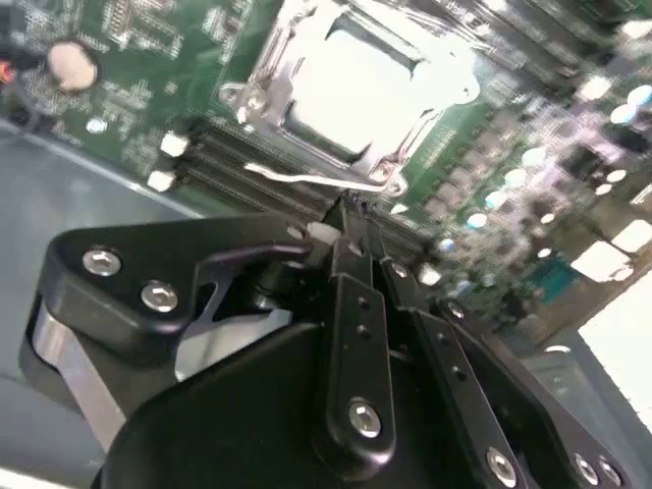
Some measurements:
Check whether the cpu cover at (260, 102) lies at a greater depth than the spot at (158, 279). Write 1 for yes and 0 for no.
1
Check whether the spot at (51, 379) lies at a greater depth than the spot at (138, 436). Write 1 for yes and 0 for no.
1
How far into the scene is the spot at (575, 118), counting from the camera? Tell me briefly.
The depth of the spot at (575, 118) is 19.0 centimeters.
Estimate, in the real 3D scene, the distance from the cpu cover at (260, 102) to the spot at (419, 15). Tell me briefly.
The distance separating the cpu cover at (260, 102) and the spot at (419, 15) is roughly 7.7 centimeters.
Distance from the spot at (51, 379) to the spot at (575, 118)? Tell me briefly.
The spot at (575, 118) and the spot at (51, 379) are 22.2 centimeters apart.
